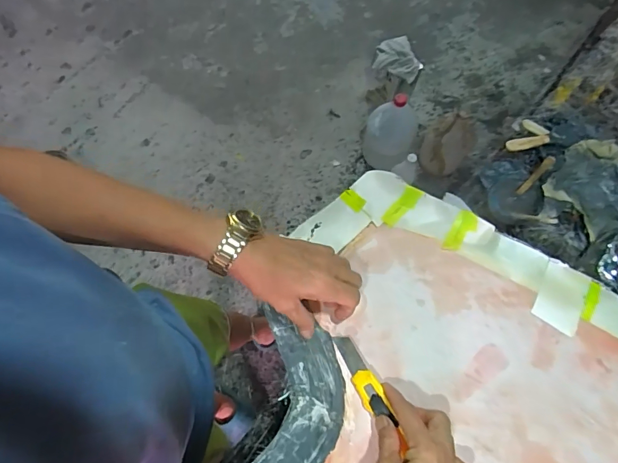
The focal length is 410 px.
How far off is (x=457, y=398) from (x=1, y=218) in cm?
43.7

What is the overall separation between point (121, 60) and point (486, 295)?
5.652 feet

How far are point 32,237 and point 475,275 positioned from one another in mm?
436

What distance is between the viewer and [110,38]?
5.466 feet

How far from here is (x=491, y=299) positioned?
46.1 centimetres

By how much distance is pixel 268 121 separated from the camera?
1611mm

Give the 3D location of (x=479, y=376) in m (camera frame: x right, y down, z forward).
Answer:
(0.178, 0.153, 0.431)

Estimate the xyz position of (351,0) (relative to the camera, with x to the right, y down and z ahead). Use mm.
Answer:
(187, -1026, 1833)

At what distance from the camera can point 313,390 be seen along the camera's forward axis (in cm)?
43.4

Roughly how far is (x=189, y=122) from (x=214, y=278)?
0.640 m

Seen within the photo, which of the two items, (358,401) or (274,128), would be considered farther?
(274,128)

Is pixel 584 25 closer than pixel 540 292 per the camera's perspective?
No

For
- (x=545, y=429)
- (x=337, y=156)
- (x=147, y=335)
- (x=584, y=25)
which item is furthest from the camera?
(x=584, y=25)

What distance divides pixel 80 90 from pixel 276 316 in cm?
159.6

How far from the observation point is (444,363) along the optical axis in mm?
436

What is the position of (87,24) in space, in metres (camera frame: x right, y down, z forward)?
(-0.914, -0.853, 1.656)

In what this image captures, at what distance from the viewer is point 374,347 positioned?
17.41 inches

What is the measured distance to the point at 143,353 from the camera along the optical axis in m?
0.351

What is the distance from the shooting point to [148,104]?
1632mm

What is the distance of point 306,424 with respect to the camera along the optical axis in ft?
1.391

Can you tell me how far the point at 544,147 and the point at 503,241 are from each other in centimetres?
30.2

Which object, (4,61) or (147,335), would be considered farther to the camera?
(4,61)

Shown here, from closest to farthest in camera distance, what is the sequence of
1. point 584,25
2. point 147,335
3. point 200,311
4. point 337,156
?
point 147,335 < point 200,311 < point 337,156 < point 584,25
